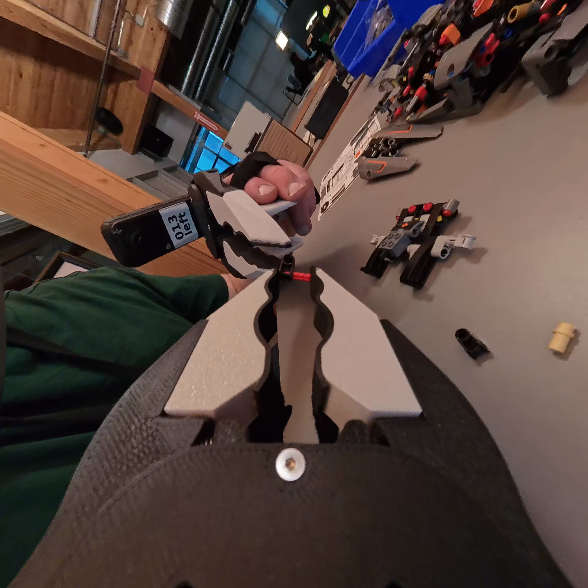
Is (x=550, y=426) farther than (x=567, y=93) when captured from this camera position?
No

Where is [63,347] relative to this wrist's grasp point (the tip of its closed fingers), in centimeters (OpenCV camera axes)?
(-25.0, 7.2, 11.5)

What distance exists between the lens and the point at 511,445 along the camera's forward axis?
0.102 m

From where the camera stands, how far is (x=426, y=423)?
61mm

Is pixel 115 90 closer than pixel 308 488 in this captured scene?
No

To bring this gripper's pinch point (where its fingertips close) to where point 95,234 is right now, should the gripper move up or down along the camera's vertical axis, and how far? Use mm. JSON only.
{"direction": "up", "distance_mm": 148}

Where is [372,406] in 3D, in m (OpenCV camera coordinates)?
(0.021, 0.029, 0.064)

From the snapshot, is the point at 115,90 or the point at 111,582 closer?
the point at 111,582

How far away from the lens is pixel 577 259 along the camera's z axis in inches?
4.33

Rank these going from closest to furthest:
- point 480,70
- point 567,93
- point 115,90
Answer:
point 567,93 < point 480,70 < point 115,90

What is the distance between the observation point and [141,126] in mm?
4478

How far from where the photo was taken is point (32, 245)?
318.2 cm

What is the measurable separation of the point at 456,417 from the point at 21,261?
4.606 m

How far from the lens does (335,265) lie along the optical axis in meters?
0.307

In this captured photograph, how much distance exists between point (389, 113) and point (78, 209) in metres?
0.749

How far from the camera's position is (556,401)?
0.096m

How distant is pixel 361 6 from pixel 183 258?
0.709 meters

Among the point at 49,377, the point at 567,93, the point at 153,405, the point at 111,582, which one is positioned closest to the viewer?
the point at 111,582

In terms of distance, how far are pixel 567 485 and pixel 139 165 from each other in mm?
5758

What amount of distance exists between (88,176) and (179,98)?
4.822 meters

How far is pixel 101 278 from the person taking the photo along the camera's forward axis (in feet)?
1.229

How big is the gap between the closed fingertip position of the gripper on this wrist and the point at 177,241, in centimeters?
15.9

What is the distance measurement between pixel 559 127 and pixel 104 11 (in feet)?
18.388

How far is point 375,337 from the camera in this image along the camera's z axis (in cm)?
8.6

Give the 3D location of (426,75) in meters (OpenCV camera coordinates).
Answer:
(0.136, -0.224, 0.254)

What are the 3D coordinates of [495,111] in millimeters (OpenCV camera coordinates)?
(156, -141, 190)

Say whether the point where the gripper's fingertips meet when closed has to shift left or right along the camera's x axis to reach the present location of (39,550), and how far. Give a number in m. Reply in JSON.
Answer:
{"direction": "left", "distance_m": 0.044}
